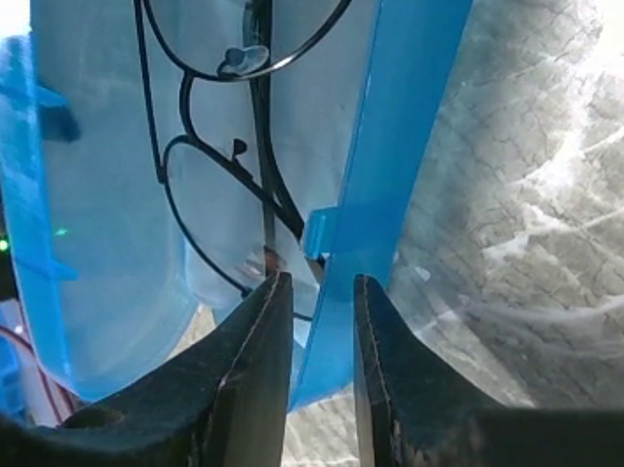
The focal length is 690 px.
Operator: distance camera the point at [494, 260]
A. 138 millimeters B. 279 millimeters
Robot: A. 138 millimeters
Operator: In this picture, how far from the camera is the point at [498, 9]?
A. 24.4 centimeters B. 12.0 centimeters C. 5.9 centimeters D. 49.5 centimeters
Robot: B. 12.0 centimeters
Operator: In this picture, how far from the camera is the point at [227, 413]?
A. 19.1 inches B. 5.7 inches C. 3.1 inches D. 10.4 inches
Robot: C. 3.1 inches
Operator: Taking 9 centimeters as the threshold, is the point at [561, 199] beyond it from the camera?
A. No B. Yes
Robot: B. Yes
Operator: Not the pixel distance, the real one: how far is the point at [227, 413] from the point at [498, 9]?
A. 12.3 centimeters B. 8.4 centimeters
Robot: B. 8.4 centimeters
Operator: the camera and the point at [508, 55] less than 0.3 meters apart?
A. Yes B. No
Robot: A. Yes
